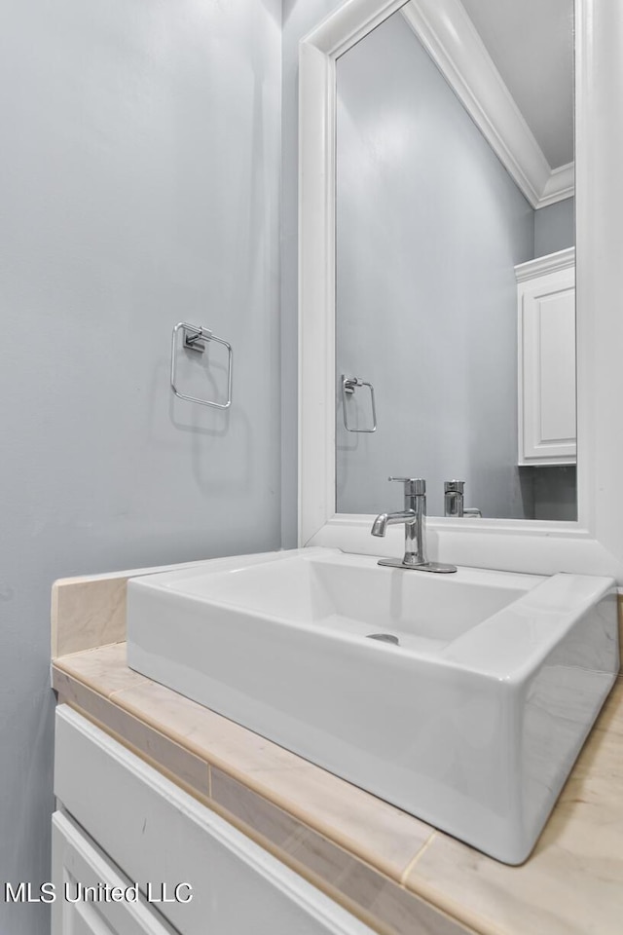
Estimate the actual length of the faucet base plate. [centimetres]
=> close to 13.5 centimetres
